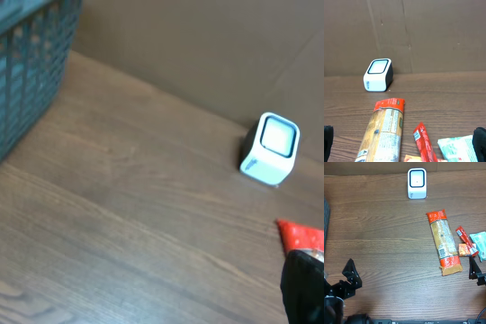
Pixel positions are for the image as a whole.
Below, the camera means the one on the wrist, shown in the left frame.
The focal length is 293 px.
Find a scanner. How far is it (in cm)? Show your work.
Position in the image: (271, 148)
Opposite edges: (256, 179), (284, 118)
Apparent size = √((284 - 256)² + (179 - 118)²) = 67 px
Actual size ≈ 14.2 cm
Depth = focal length · actual size / apparent size = 293 · 14.2 / 67 = 62.1 cm
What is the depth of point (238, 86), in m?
0.657
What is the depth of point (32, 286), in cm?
36.2
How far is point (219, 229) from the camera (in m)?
0.499
